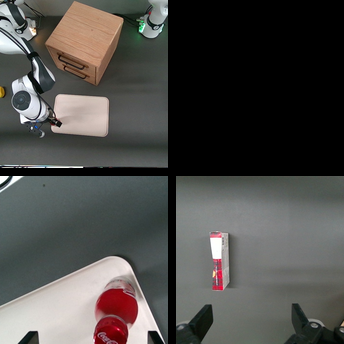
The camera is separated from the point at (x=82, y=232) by 32.4 cm.
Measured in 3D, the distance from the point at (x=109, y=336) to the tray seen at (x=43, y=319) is 23.2 cm.
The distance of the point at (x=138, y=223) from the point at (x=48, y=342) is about 27.0 cm.
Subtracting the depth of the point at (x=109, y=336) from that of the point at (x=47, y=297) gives 20.2 cm.
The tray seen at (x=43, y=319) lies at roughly 34.3 cm from the camera.
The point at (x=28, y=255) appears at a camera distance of 34.6 cm.
